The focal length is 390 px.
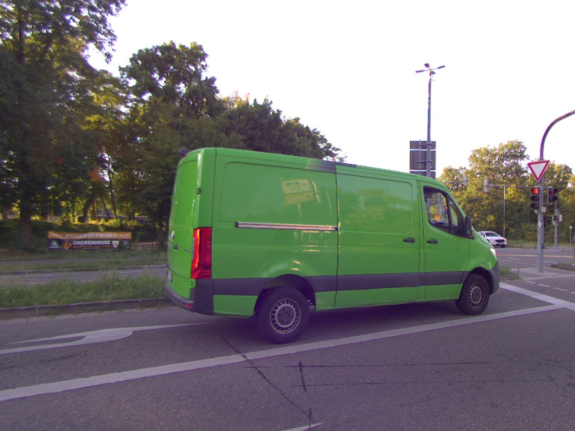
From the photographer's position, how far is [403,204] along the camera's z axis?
19.3 feet

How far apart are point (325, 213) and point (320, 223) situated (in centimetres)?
16

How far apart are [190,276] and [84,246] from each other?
68.7 ft

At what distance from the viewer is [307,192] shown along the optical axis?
16.9 ft

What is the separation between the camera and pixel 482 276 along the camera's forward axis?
22.0ft

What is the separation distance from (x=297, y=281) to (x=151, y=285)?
346 centimetres

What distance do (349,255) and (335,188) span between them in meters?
0.91

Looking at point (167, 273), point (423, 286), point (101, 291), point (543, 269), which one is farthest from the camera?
point (543, 269)

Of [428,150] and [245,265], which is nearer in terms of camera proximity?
[245,265]

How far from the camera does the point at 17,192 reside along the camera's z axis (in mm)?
20346

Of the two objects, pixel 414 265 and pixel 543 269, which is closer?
pixel 414 265

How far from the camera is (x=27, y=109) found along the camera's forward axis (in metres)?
20.3

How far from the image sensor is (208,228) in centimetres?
460

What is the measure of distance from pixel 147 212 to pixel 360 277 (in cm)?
2218

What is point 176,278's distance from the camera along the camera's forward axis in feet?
16.0

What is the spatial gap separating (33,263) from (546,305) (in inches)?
660

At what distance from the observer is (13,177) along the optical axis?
66.7 feet

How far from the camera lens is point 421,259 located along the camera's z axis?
19.5 feet

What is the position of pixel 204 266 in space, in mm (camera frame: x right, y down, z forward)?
(-927, 561, 4537)

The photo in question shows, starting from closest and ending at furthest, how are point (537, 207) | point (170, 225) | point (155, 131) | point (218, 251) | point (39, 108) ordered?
point (218, 251) < point (170, 225) < point (39, 108) < point (155, 131) < point (537, 207)

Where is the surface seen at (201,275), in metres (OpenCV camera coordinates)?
(-0.97, 0.67, 4.56)

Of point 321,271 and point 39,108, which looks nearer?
point 321,271

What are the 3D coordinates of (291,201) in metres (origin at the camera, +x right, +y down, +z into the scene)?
(0.05, -0.17, 5.05)
